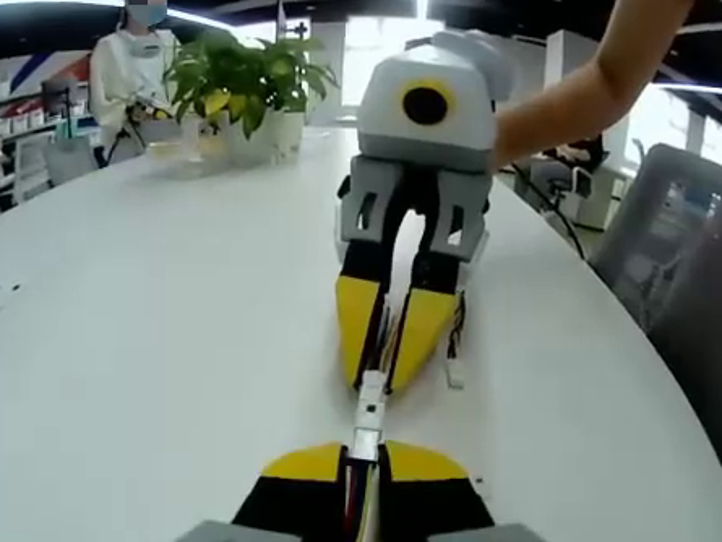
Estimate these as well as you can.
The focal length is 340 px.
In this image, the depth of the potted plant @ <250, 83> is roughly 57 centimeters.
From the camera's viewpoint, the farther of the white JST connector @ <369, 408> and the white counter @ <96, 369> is the white counter.
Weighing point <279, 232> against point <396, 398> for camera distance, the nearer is point <396, 398>.
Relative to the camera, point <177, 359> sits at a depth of 17 centimeters.
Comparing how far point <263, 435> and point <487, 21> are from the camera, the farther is point <487, 21>.
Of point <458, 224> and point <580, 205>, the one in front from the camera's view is point <458, 224>.
